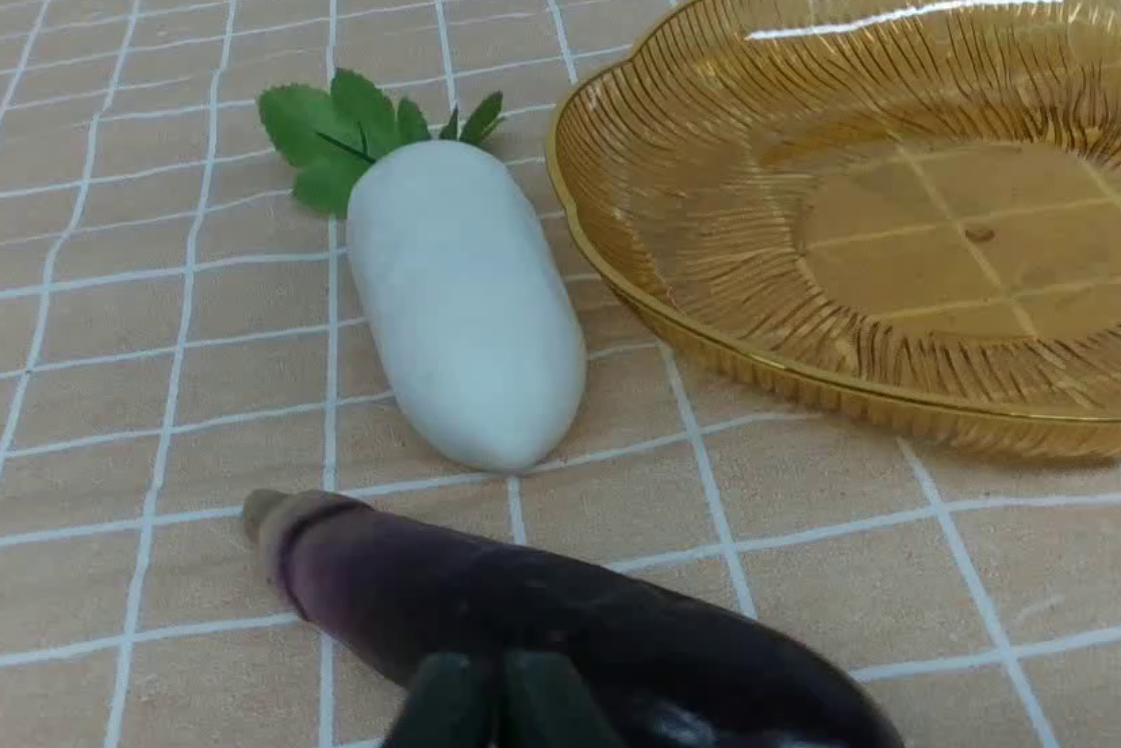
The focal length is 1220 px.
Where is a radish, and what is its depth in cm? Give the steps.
Location: (468, 311)
Endpoints: (360, 295), (536, 219)
Apparent size = sqrt((536 - 360)**2 + (295 - 219)**2) = 192 px
True size ~ 5.2 cm
Depth = focal length * true size / apparent size = 1220 * 5.2 / 192 = 33.0 cm
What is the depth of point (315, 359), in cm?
36.3
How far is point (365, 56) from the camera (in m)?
0.51
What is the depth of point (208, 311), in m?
0.39
